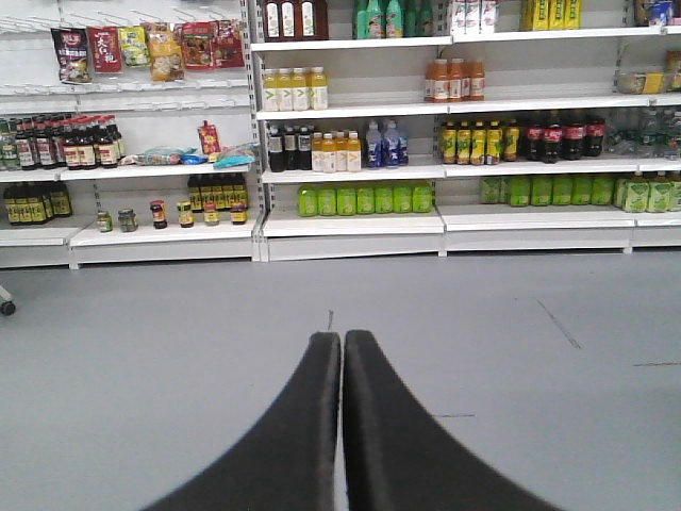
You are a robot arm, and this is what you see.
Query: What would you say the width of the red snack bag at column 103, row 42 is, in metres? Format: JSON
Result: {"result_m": 0.134}
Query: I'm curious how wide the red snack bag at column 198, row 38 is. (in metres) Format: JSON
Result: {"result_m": 0.149}
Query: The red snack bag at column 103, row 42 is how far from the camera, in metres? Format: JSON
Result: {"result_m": 2.566}
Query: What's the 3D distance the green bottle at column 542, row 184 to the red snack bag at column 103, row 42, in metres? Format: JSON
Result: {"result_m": 2.250}
